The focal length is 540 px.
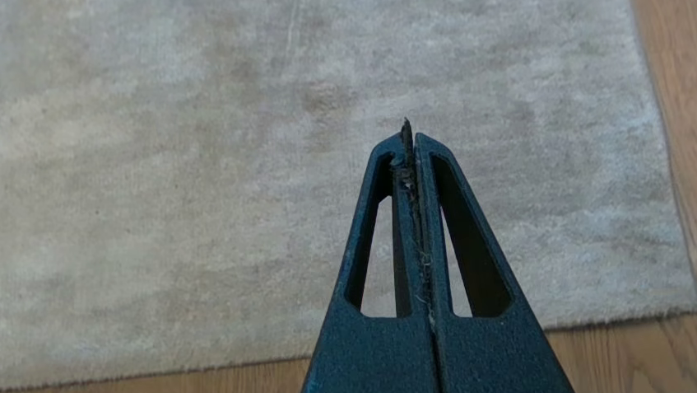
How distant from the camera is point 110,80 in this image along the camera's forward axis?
0.760 meters

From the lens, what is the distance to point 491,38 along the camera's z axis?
27.82 inches

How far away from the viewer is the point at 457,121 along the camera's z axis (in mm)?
686

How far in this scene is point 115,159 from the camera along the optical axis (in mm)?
731

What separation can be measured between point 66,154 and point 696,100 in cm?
84.1

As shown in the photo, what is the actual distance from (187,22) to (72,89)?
18.9cm

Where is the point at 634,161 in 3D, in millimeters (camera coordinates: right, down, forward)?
(352, -43, 644)

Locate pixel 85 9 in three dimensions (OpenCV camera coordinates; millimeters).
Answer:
(-391, -278, 791)

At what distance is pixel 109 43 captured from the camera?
77.3 centimetres

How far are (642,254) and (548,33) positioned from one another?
0.307 metres

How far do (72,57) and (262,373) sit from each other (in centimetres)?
52.5

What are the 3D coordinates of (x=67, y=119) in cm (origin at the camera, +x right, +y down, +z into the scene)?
(-39.4, -10.9, 75.4)

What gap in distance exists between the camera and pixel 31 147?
0.750 meters

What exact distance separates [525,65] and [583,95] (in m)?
0.084

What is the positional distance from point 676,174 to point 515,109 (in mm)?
213

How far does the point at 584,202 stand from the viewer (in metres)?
0.640

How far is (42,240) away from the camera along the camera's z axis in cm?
71.7

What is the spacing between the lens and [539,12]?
2.318 feet
